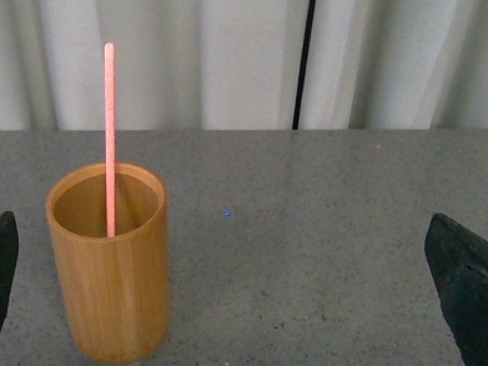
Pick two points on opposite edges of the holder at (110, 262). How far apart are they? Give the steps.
Actual size ≈ 7.5 cm
Opposite edges: (56, 264), (167, 261)
Apparent size = sqrt((167 - 56)^2 + (264 - 261)^2) = 111 px
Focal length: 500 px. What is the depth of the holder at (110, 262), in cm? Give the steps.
Depth = focal length * actual size / apparent size = 500 * 7.5 / 111 = 33.8 cm
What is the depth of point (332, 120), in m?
0.65
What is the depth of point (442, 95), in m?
0.65
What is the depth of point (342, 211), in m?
0.51
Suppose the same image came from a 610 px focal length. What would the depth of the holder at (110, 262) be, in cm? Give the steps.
Depth = focal length * actual size / apparent size = 610 * 7.5 / 111 = 41.2 cm
